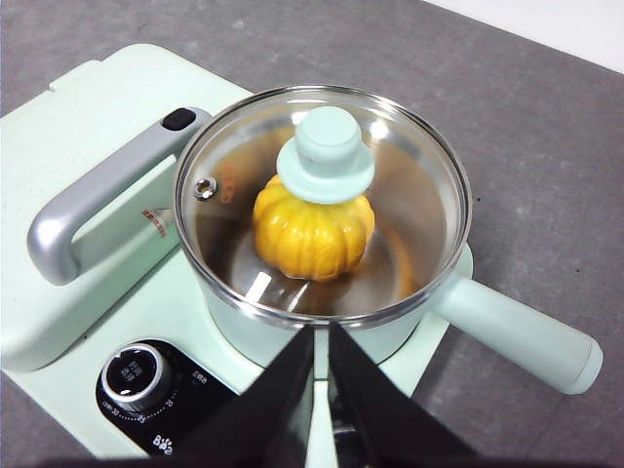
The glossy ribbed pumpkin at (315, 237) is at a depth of 268mm.
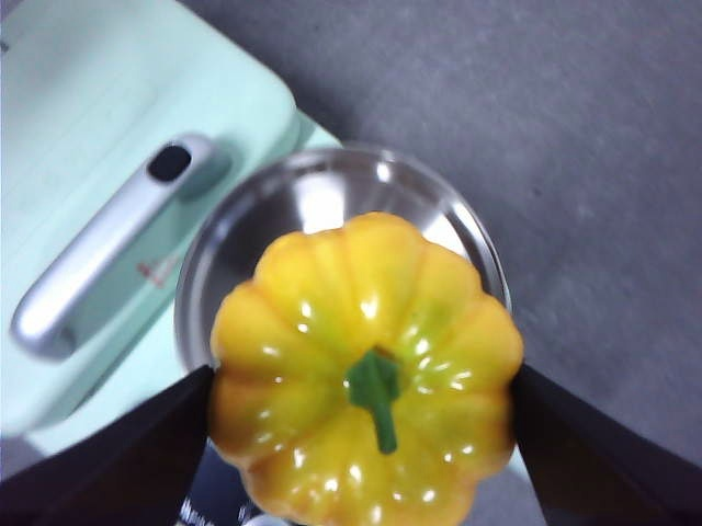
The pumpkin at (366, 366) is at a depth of 95mm.
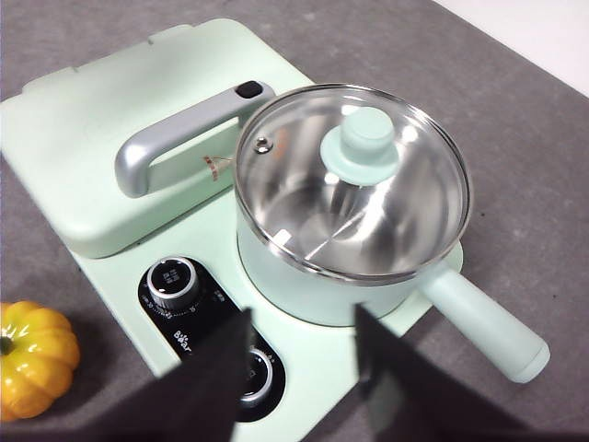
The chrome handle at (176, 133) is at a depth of 295mm.
